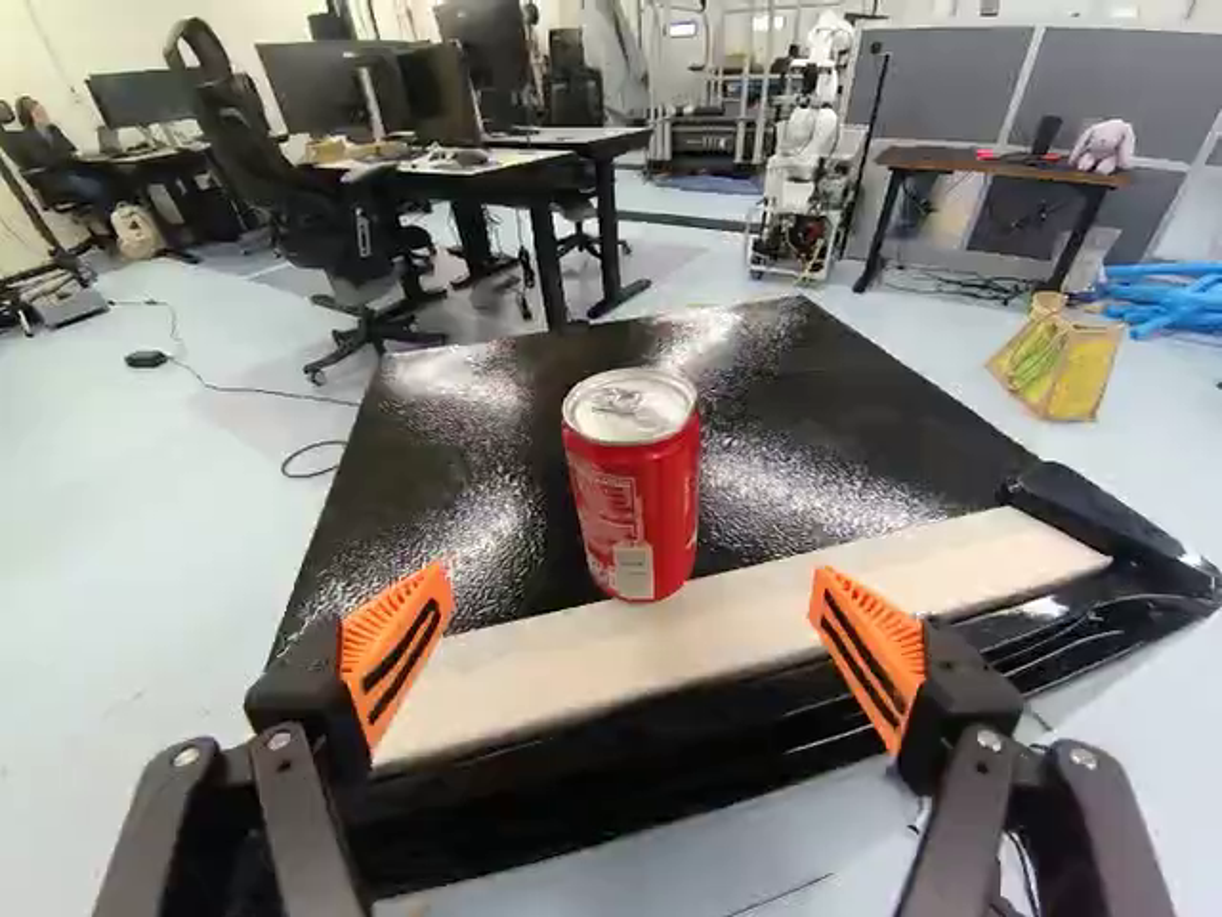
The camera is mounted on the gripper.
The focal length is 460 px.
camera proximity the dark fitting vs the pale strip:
the pale strip
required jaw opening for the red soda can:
5 centimetres
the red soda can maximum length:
11 centimetres
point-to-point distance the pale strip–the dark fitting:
30 centimetres
